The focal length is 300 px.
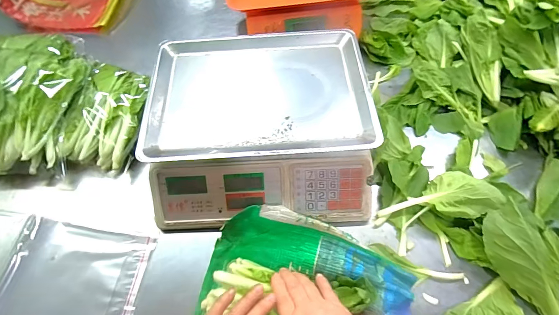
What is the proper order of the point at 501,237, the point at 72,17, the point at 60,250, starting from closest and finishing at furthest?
the point at 501,237
the point at 60,250
the point at 72,17

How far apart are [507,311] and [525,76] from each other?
366mm

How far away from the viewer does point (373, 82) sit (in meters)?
0.611

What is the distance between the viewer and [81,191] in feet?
1.785

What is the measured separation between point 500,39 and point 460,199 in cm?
32.0

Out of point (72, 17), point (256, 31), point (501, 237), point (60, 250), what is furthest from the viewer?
point (72, 17)

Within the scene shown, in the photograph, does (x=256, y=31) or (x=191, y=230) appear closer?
(x=191, y=230)

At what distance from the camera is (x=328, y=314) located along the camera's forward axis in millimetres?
336

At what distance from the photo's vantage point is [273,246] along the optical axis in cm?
44.2

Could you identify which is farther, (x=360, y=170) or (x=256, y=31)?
(x=256, y=31)

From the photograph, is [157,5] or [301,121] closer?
[301,121]

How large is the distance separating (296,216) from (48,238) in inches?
15.20

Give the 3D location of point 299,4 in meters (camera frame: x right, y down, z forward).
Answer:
(0.041, -0.306, 0.608)

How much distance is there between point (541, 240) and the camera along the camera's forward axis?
1.336ft

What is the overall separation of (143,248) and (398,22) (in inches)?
27.27

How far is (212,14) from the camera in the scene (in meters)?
0.737

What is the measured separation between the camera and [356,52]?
1.650ft

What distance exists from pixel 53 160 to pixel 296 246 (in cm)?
41.5

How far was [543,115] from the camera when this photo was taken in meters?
0.502

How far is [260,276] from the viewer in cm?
39.7

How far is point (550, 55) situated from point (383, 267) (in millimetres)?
453

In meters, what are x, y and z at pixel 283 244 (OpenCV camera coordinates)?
(0.006, 0.127, 0.441)

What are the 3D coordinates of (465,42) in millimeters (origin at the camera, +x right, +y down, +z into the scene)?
(345, -213, 561)
